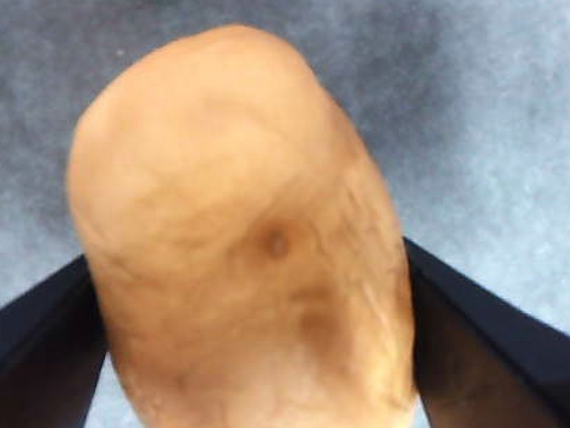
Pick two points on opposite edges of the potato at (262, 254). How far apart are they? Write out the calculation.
Physical span: about 5.1 cm
Edges: (99, 302), (395, 217)
Apparent span = sqrt((395 - 99)^2 + (302 - 217)^2) = 308 px
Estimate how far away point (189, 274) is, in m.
0.094
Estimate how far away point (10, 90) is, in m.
0.141
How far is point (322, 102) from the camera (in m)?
0.104
